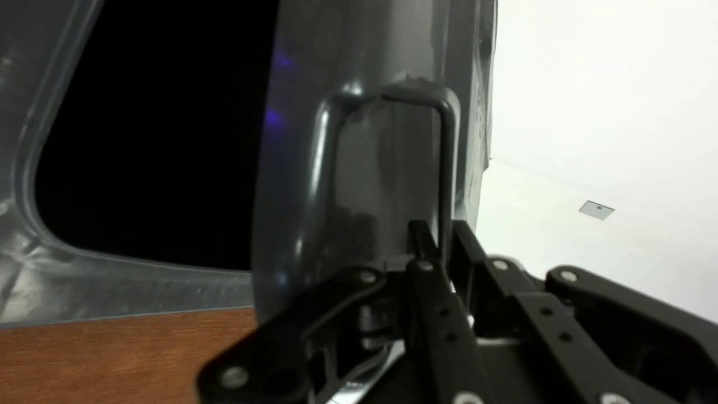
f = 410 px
the spot at pixel 644,208 depth estimate: 182.7 cm.
relative depth the spot at pixel 609,202 wrt the spot at pixel 348,178: 178.3 cm.
camera depth of the spot at pixel 304,179: 12.8 cm.
nearer of the spot at pixel 309,320 and the spot at pixel 642,278: The spot at pixel 309,320.
camera range to the spot at pixel 318,145: 12.6 cm.
